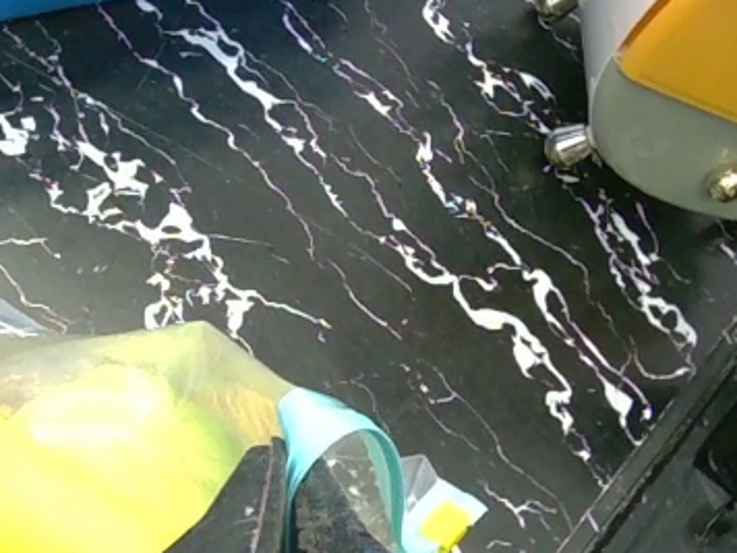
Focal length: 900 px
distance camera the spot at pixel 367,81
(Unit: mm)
approx. 527 millimetres
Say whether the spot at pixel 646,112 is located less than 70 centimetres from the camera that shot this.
yes
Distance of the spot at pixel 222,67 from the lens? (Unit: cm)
approx. 48.2 centimetres
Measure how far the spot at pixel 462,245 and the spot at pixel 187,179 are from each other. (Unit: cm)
approx. 15.7 centimetres
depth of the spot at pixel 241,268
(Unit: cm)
approx. 42.9 centimetres
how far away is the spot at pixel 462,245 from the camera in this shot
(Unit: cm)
approx. 50.2 centimetres
